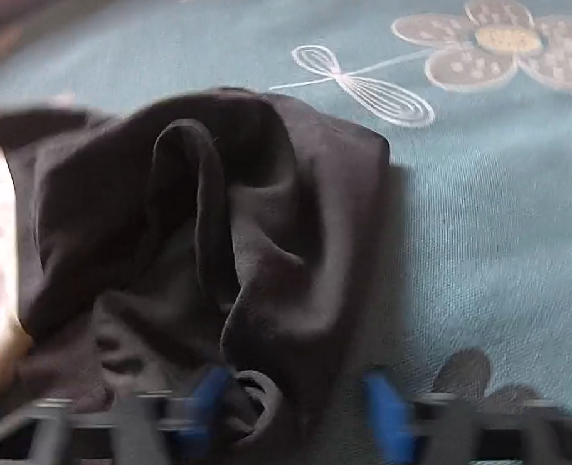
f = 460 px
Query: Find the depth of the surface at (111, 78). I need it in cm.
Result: 34.6 cm from the camera.
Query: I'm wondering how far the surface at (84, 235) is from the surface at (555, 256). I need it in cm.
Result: Estimated: 19.3 cm.
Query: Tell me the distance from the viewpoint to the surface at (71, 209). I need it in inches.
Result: 7.5 in.
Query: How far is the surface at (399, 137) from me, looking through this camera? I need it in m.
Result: Roughly 0.223 m.
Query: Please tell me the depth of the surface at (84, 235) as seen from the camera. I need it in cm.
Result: It's 18.8 cm away.
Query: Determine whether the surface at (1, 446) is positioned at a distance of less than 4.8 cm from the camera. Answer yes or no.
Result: No.
